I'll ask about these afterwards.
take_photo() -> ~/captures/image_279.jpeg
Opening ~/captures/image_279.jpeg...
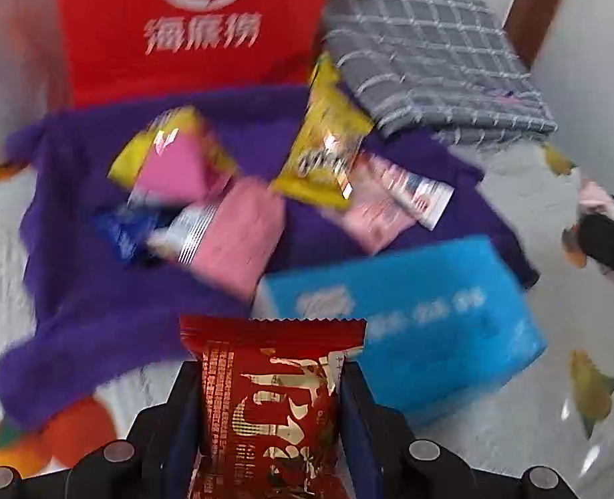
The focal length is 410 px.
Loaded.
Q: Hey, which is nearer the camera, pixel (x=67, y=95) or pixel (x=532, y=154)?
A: pixel (x=67, y=95)
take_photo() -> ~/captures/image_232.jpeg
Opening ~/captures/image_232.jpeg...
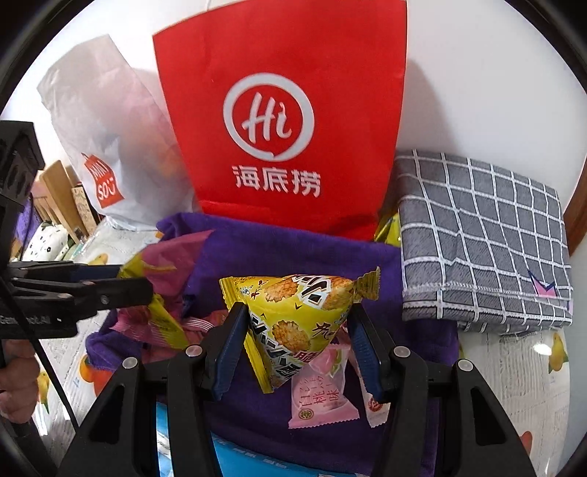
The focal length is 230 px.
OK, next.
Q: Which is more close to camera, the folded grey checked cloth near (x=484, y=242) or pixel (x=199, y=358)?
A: pixel (x=199, y=358)
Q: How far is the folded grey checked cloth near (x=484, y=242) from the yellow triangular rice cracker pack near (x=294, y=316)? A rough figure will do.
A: 9 inches
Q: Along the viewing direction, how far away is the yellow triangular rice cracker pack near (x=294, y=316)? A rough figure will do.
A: 4 inches
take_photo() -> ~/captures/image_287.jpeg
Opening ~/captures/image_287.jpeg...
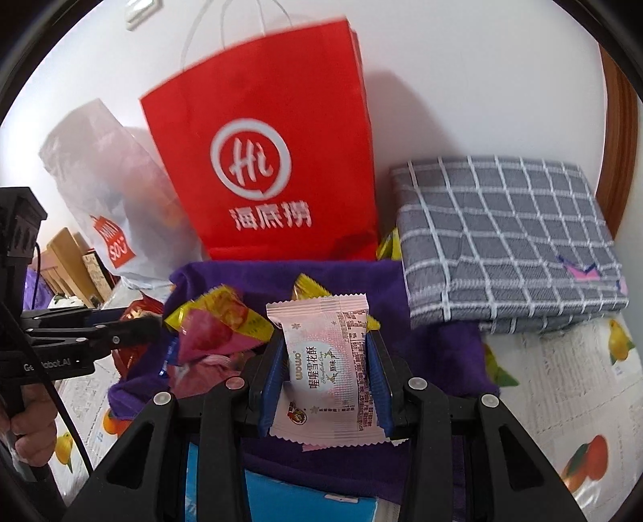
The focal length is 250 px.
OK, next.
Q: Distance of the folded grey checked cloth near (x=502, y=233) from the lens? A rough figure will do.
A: 9 inches
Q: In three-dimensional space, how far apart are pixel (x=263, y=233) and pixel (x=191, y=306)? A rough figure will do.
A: 5 inches
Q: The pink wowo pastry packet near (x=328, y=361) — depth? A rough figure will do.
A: 4 inches
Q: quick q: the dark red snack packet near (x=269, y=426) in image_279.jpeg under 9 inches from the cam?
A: yes
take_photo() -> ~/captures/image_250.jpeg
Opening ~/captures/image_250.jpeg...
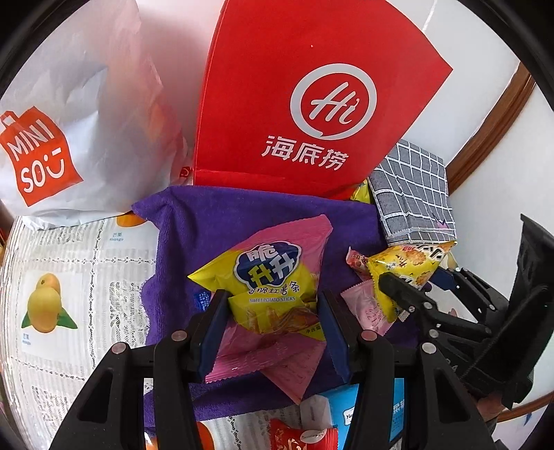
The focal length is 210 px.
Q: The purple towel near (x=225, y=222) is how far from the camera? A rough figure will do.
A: 9 inches
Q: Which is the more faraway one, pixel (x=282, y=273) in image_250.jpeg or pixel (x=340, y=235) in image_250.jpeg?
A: pixel (x=340, y=235) in image_250.jpeg
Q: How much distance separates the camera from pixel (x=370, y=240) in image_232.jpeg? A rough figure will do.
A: 10 inches
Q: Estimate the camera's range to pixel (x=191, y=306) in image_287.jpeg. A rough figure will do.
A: 8 inches
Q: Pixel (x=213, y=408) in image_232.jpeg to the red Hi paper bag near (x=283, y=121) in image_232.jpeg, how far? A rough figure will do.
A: 10 inches
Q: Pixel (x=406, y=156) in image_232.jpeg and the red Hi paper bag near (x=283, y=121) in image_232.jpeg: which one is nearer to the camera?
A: the red Hi paper bag near (x=283, y=121) in image_232.jpeg
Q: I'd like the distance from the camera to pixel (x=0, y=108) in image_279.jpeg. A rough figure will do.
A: 9 inches
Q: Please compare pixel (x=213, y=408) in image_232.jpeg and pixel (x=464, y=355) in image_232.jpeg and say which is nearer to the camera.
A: pixel (x=213, y=408) in image_232.jpeg
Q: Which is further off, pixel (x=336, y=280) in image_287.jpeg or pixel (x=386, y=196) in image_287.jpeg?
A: pixel (x=386, y=196) in image_287.jpeg
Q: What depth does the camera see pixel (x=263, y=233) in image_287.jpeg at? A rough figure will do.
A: 11 inches
